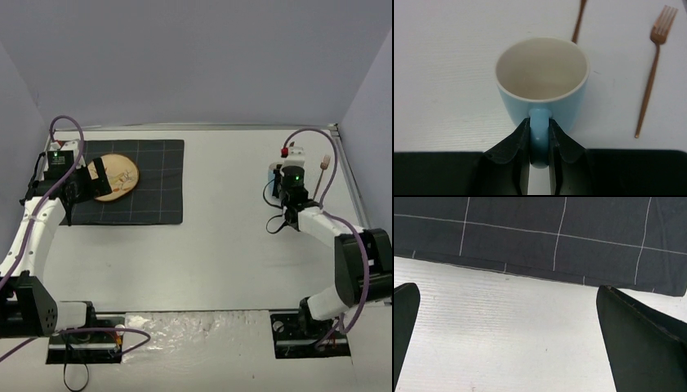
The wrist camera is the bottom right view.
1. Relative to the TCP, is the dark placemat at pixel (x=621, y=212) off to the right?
Yes.
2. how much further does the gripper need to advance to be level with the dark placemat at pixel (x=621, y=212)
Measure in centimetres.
15.8
